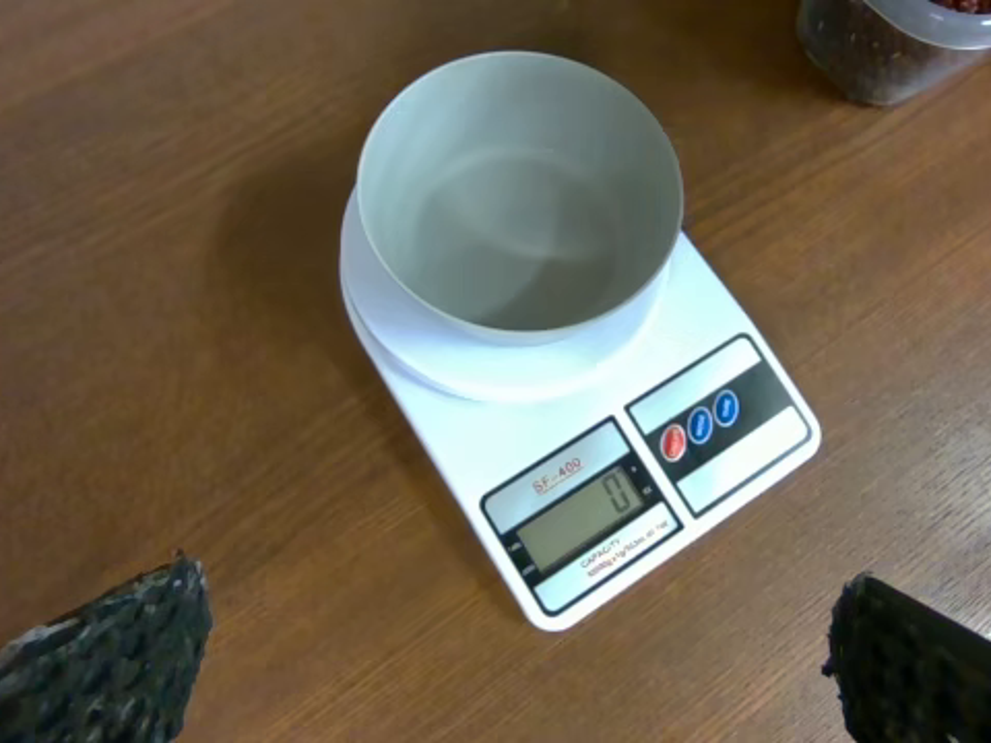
remaining gripper advance to the white scale near (x=610, y=434)? Reply in plain English.
Measured along the approach axis, the fingertips are short of the white scale near (x=610, y=434) by 173 millimeters.
Estimate how far the display near (x=597, y=506) sits to the left or right of the gripper tips. Reply in plain English.
Seen from the wrist camera, the display near (x=597, y=506) is offset from the fingertips by 28 millimeters right.
With 200 millimeters more along my pointing direction, would I still be short of the display near (x=597, y=506)? Answer yes or no.
No
L/R offset to the white scale near (x=610, y=434) from the tips? Reply in plain English.
The horizontal offset in the image from the tool tip to the white scale near (x=610, y=434) is 34 millimeters right.
